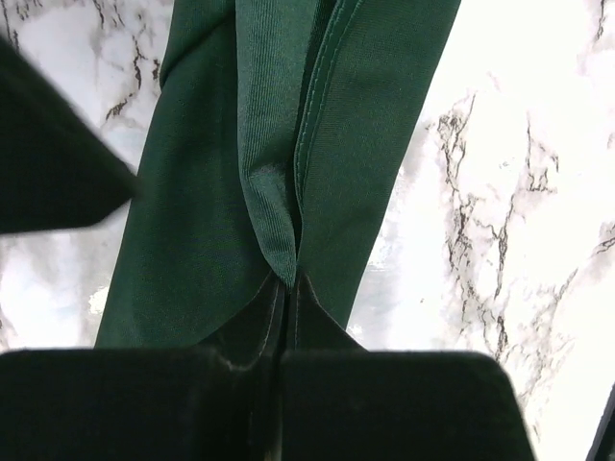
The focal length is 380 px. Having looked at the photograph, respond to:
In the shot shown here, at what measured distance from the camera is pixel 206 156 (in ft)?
0.460

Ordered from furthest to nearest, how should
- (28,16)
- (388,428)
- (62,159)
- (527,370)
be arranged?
(527,370) > (28,16) > (62,159) > (388,428)

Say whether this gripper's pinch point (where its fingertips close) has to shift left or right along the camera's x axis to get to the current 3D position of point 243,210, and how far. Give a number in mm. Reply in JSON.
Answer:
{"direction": "left", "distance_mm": 19}

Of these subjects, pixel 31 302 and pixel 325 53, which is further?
pixel 31 302

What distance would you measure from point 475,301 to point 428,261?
0.104 feet

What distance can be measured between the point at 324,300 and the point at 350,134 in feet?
0.220

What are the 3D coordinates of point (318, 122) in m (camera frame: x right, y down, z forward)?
(0.003, -0.042, 0.139)

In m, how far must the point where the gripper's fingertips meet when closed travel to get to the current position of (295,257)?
0.015

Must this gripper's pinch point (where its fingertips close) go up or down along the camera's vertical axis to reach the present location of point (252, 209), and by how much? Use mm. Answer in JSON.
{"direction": "up", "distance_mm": 28}

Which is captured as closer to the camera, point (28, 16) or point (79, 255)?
point (28, 16)

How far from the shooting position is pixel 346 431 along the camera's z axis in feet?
0.096

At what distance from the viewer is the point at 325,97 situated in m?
0.138

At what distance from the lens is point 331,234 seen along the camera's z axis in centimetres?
14.8

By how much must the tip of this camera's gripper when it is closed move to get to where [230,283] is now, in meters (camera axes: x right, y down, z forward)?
(-0.026, 0.001, 0.002)

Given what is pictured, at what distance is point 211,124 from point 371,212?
71 millimetres

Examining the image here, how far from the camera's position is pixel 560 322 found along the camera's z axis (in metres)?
0.180

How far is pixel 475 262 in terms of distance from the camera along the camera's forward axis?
0.550ft

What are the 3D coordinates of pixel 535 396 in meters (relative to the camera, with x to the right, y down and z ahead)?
(0.116, 0.083, 0.191)

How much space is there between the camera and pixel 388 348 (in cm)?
17.6

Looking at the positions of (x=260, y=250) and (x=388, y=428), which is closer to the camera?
(x=388, y=428)

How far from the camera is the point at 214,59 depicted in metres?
0.132

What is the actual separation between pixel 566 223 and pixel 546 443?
0.403ft

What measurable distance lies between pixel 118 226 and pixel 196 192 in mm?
37

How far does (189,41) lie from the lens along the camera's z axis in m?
0.130

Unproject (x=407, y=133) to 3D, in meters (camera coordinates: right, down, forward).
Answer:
(0.039, -0.041, 0.149)

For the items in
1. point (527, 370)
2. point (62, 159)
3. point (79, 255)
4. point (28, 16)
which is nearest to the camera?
point (62, 159)
